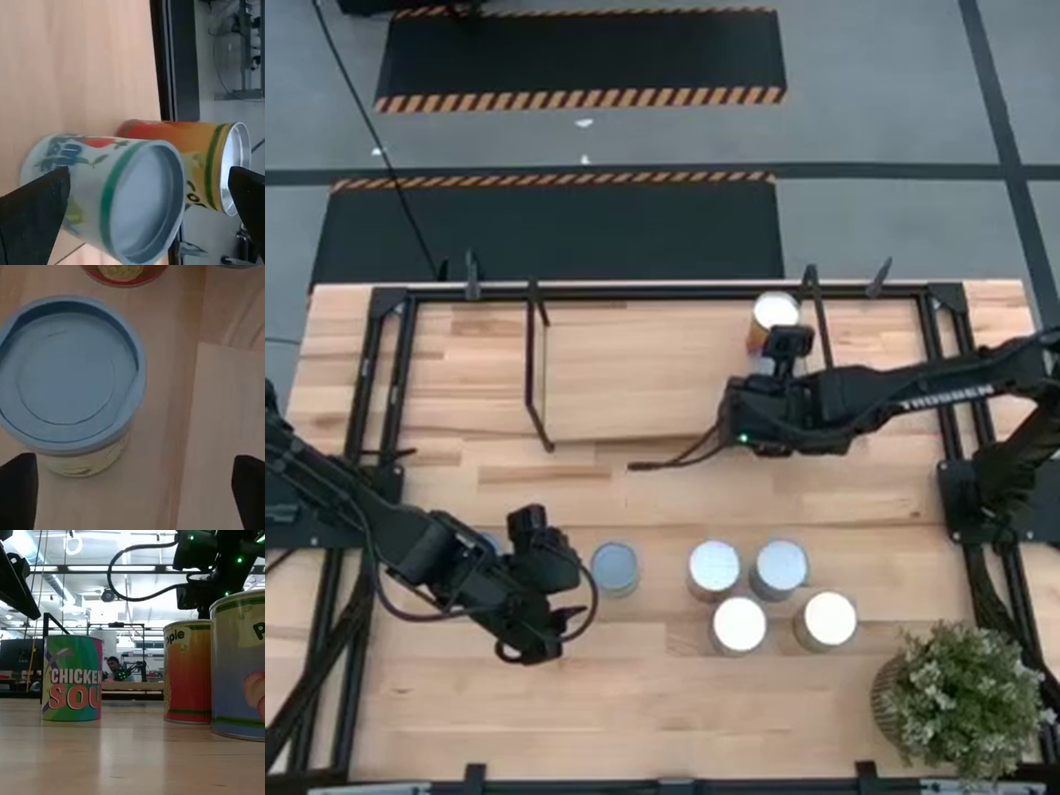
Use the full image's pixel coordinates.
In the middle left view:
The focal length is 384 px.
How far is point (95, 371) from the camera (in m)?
0.16
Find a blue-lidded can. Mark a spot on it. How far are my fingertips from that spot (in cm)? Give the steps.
Where the fingertips would meet: at (143, 476), depth ≈ 11.0 cm
Blue-lidded can: at (64, 371), depth ≈ 15.9 cm
Forward = object depth − fingertip depth = 15.9 − 11.0 = 4.9 cm
Right of the fingertips ≈ -2.8 cm
Down from the fingertips ≈ -3.5 cm
Straight-line distance = √(forward² + right² + down²) = √(4.9² + (-2.8)² + (-3.5)²) = 6.6 cm
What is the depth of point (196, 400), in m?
0.23
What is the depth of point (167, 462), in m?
0.22
